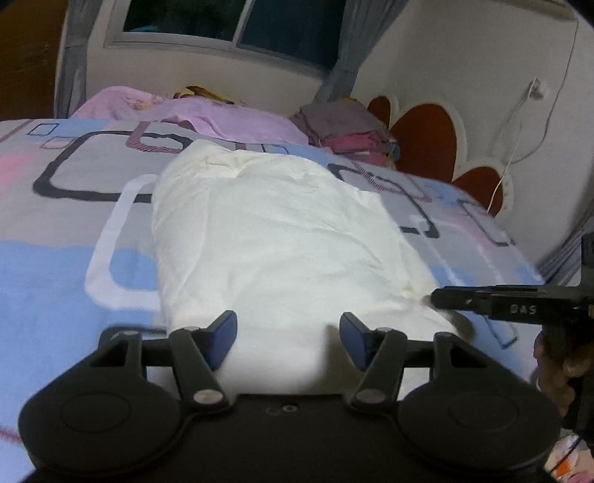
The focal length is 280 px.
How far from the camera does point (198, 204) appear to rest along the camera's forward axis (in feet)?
0.673

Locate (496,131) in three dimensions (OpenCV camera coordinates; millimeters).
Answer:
(1106, -658, 1084)

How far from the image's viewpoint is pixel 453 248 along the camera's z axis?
549 mm

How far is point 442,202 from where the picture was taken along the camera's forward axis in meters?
0.782

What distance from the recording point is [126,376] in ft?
0.203

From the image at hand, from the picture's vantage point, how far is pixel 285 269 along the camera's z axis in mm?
182

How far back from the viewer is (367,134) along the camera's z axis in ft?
4.863

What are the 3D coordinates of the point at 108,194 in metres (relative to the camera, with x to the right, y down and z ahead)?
(-0.246, -0.078, 0.300)

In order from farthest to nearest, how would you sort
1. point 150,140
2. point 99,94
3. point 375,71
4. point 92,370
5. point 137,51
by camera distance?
point 375,71 → point 137,51 → point 99,94 → point 150,140 → point 92,370

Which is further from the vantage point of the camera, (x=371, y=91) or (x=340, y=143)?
(x=371, y=91)

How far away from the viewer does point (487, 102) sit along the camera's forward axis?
3.610 feet

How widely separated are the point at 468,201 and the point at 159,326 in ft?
3.680

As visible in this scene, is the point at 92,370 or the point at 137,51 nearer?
the point at 92,370

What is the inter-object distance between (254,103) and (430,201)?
1.513 metres

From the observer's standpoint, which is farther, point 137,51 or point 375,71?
point 375,71

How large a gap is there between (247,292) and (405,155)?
1.776 m

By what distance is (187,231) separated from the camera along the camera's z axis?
0.636ft

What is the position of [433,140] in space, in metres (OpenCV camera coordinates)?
(0.857, -0.682, 1.426)

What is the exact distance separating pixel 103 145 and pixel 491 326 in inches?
30.30

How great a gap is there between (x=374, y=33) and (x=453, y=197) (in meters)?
1.558

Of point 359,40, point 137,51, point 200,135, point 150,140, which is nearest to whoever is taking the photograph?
point 150,140

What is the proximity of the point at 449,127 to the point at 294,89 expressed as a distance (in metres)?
1.110

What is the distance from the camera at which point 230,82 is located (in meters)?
1.574
